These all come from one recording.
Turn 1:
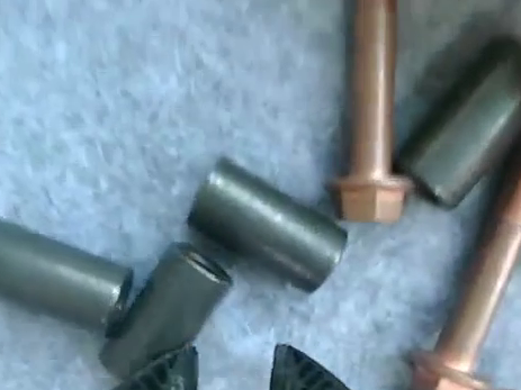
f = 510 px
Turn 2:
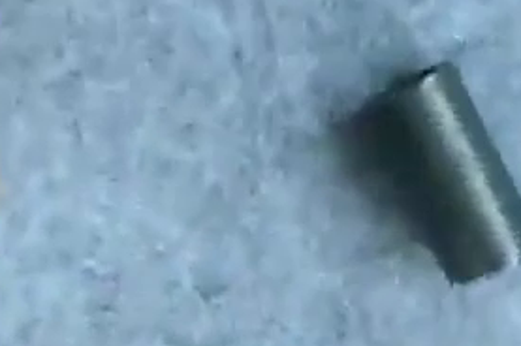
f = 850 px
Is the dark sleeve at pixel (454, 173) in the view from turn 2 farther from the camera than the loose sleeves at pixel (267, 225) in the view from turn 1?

yes

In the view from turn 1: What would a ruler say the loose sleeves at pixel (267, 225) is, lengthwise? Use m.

approx. 0.035 m

